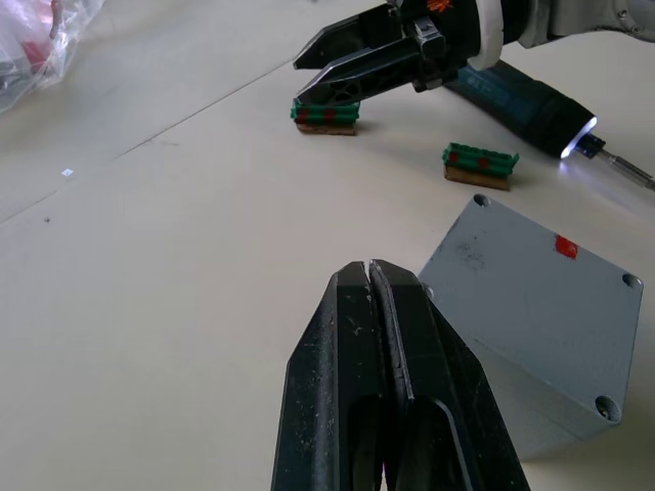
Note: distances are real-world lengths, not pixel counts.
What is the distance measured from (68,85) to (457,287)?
0.310 m

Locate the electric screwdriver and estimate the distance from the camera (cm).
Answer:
(532, 100), 28.6 cm

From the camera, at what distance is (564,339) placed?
13.1cm

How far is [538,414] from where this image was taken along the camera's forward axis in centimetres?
13.0

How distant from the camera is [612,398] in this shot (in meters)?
0.119

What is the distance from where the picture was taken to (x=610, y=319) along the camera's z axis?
13.9 centimetres

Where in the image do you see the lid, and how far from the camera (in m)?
(532, 281), 0.146 m

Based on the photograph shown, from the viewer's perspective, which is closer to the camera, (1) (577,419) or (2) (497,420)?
(2) (497,420)

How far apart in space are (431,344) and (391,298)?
0.012 m

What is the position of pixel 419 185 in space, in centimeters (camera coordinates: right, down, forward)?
(5.9, -3.9, 26.0)

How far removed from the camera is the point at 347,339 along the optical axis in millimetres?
65

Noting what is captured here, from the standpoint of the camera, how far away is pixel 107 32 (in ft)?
1.117

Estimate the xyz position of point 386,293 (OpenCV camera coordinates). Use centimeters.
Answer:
(1.1, 0.9, 7.6)

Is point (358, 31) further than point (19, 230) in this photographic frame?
Yes

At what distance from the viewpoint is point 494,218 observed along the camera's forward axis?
16.6cm

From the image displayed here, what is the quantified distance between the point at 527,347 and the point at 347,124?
203mm

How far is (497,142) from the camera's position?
11.82 inches

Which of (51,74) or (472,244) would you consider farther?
(51,74)

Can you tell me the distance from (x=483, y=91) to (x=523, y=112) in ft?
0.117
